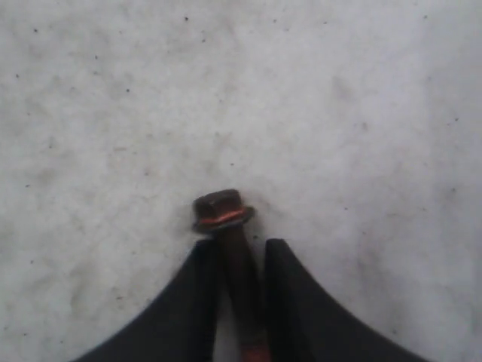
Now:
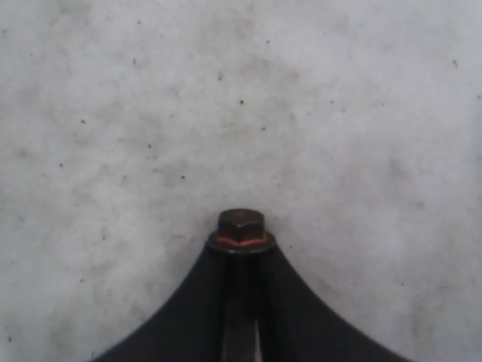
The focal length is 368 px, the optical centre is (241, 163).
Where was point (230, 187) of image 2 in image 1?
[174, 101]
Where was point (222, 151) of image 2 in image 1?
[167, 66]
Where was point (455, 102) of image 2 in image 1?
[400, 23]
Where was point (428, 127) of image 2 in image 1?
[372, 47]
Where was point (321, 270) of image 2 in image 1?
[263, 189]
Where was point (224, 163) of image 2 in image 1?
[169, 78]
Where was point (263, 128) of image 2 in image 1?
[207, 45]
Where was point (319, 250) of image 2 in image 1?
[261, 169]
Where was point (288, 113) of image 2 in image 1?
[232, 31]
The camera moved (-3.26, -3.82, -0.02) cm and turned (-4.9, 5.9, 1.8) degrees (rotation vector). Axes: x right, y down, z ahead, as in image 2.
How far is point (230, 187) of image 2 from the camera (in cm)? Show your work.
Match in image 1: (174, 101)
Lens distortion: small
Corrected for the turn = (174, 101) rotated by (4.9, -5.9, -1.8) degrees = (130, 69)
Parallax in y = 69 - 187 = -118 px
Pixels from centre = 69 - 163 = -94 px
Depth = (focal length · move down - pixels from centre · move ahead) / parallax = (368 · (-3.82) - (-94) · (-0.02)) / (-118) = (-1405.76 - 1.88) / (-118) = -1407.64 / (-118) = 11.9 cm
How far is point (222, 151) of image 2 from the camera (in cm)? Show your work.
Match in image 1: (167, 66)
Lens distortion: small
Corrected for the turn = (167, 66) rotated by (4.9, -5.9, -1.8) degrees = (120, 31)
Parallax in y = 31 - 151 = -120 px
Pixels from centre = 31 - 163 = -132 px
Depth = (focal length · move down - pixels from centre · move ahead) / parallax = (368 · (-3.82) - (-132) · (-0.02)) / (-120) = (-1405.76 - 2.64) / (-120) = -1408.4 / (-120) = 11.7 cm
